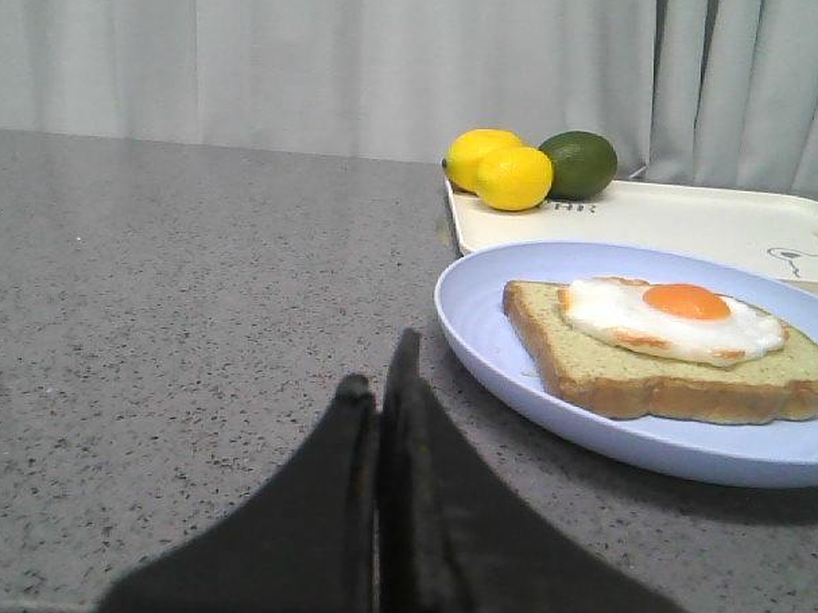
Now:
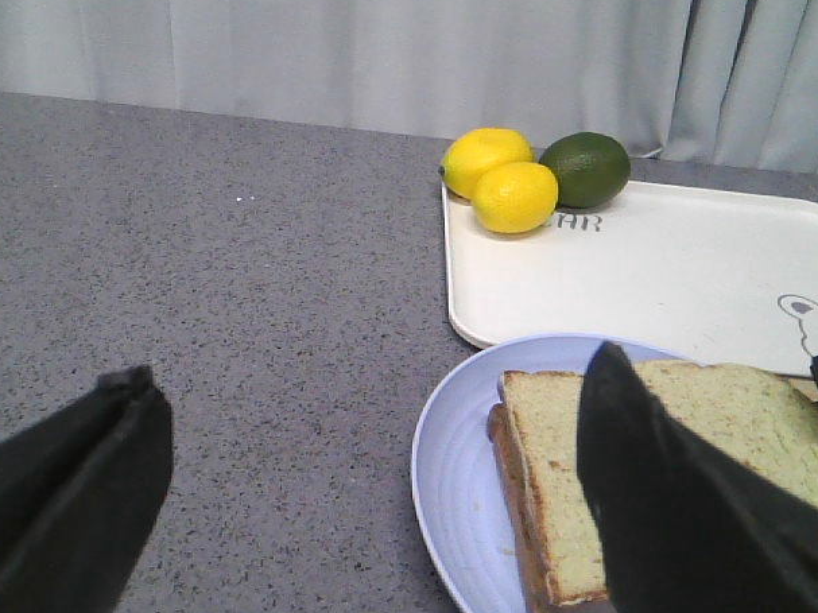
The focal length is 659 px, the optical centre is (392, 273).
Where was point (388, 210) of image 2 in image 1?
[397, 199]
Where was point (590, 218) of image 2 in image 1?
[585, 206]
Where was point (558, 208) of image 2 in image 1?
[554, 195]
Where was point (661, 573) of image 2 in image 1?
on the gripper
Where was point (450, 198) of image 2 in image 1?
[455, 191]
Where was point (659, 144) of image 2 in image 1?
[642, 163]
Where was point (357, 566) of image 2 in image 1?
hidden
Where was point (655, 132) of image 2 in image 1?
[637, 150]
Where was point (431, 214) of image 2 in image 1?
[437, 202]
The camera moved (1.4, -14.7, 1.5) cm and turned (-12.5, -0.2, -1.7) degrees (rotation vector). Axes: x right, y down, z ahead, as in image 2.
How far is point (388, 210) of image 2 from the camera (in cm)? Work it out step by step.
In image 1: (397, 199)
Lens distortion: small
Corrected for the turn = (397, 199) rotated by (12.5, 0.2, 1.7) degrees = (404, 48)
Disparity in y = 48 - 210 = -162 px
Pixels from centre = 48 - 273 = -225 px
Depth = (focal length * move down - pixels from centre * move ahead) / disparity = (659 * (-14.7) - (-225) * 1.5) / (-162) = (-9687.3 - (-337.5)) / (-162) = -9349.8 / (-162) = 57.7 cm
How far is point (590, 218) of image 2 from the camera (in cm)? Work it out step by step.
In image 1: (585, 206)
Lens distortion: small
Corrected for the turn = (585, 206) rotated by (12.5, 0.2, 1.7) degrees = (601, 61)
Disparity in y = 61 - 218 = -157 px
Pixels from centre = 61 - 273 = -212 px
Depth = (focal length * move down - pixels from centre * move ahead) / disparity = (659 * (-14.7) - (-212) * 1.5) / (-157) = (-9687.3 - (-318)) / (-157) = -9369.3 / (-157) = 59.7 cm
